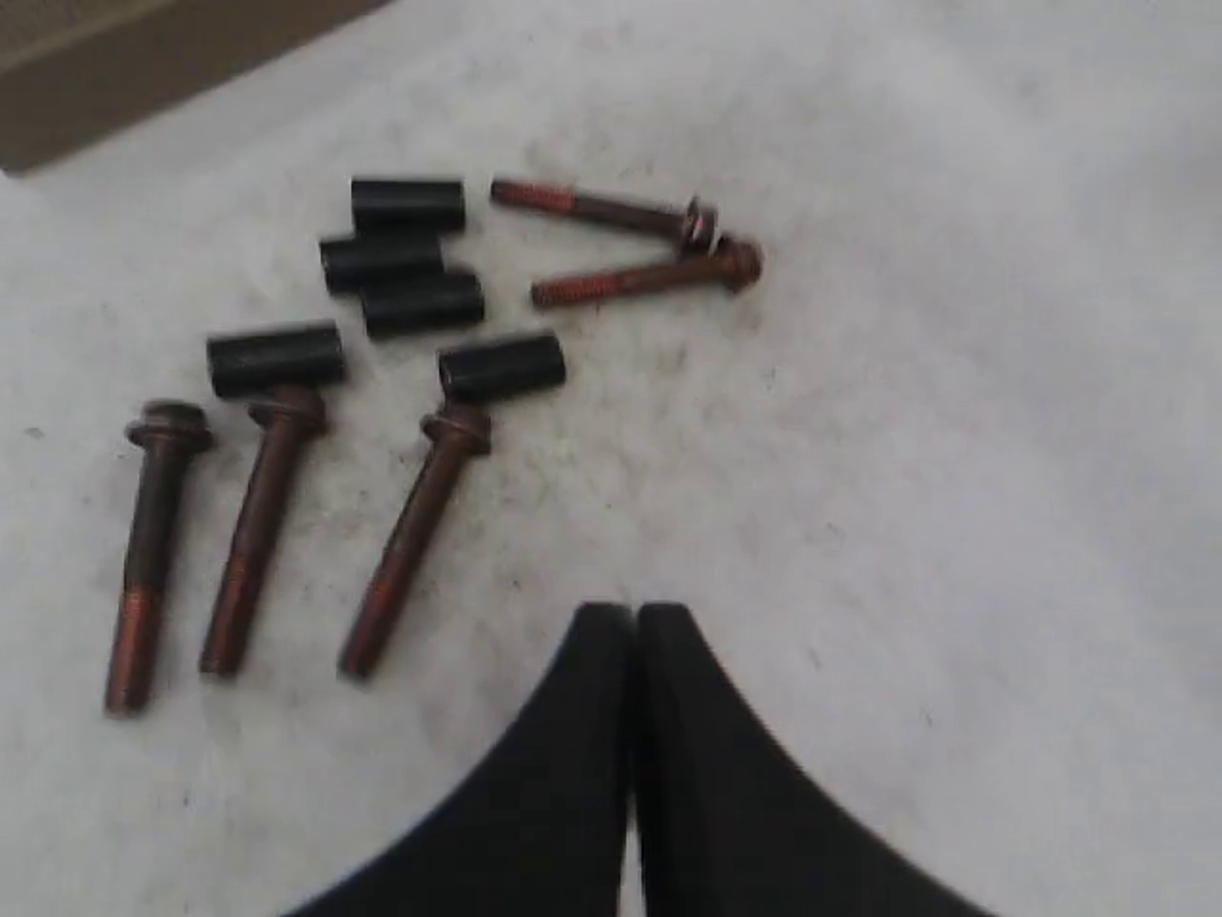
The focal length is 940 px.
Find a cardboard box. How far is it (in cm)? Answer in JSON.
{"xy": [86, 65], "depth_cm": 27.3}
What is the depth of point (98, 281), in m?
0.258
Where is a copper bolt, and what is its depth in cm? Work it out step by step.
Position in the image: (736, 266)
Edges: (551, 279), (760, 262)
Size in the image = sqrt((760 - 551)**2 + (279 - 262)**2) = 210 px
True size ~ 6.4 cm
Distance = focal length * true size / size in the image = 940 * 6.4 / 210 = 28.6 cm
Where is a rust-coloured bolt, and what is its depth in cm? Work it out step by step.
Position in the image: (461, 428)
Edges: (373, 671), (467, 405)
Size in the image = sqrt((467 - 373)**2 + (671 - 405)**2) = 282 px
True size ~ 6.9 cm
Distance = focal length * true size / size in the image = 940 * 6.9 / 282 = 23.0 cm
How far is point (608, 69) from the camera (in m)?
0.324
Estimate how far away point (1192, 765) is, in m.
0.249
